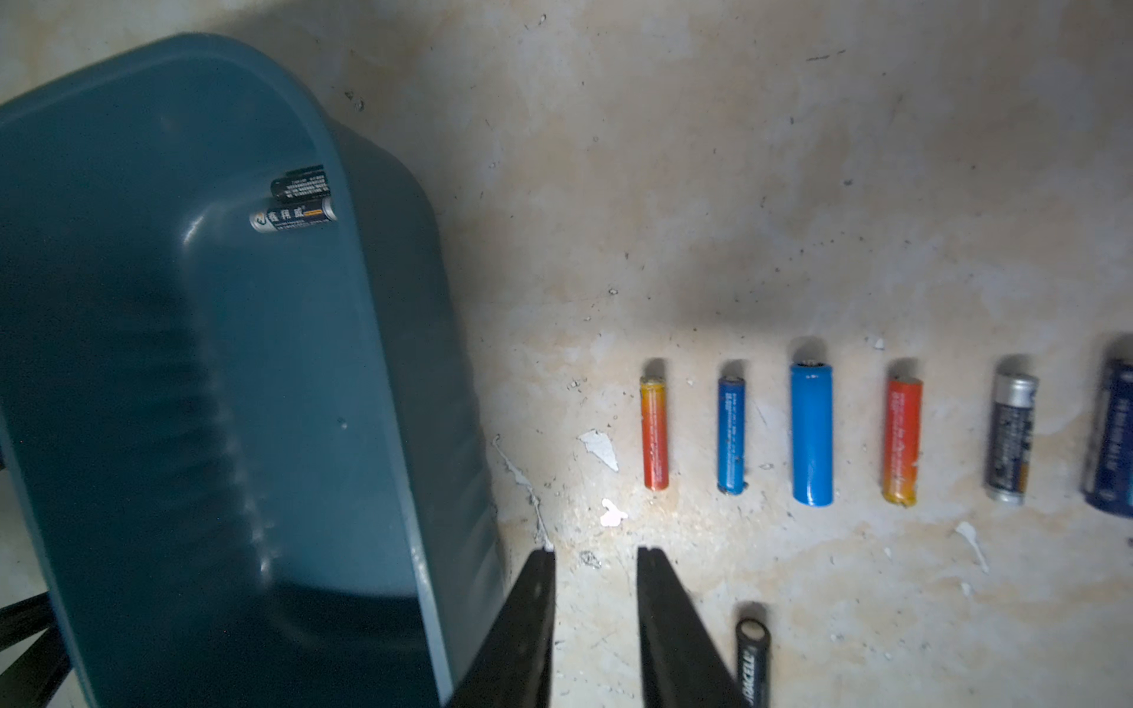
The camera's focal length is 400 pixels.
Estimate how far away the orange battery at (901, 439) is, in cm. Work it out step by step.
True size ≈ 4.4 cm
Opposite edges: (898, 504), (905, 377)
Size in the image = sqrt((905 - 898)^2 + (504 - 377)^2) = 127 px
Depth = focal length * true size / size in the image = 400 * 4.4 / 127 = 13.9 cm
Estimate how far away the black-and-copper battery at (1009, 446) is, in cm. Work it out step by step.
True size ≈ 4.2 cm
Opposite edges: (1004, 502), (1017, 374)
Size in the image = sqrt((1017 - 1004)^2 + (502 - 374)^2) = 129 px
Depth = focal length * true size / size in the image = 400 * 4.2 / 129 = 13.0 cm
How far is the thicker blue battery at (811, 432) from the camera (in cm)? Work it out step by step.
True size ≈ 5.0 cm
Opposite edges: (811, 362), (813, 505)
Size in the image = sqrt((813 - 811)^2 + (505 - 362)^2) = 143 px
Depth = focal length * true size / size in the image = 400 * 5.0 / 143 = 14.0 cm
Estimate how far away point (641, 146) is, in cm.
15.3
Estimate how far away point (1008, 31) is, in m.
0.128
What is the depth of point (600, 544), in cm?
17.8
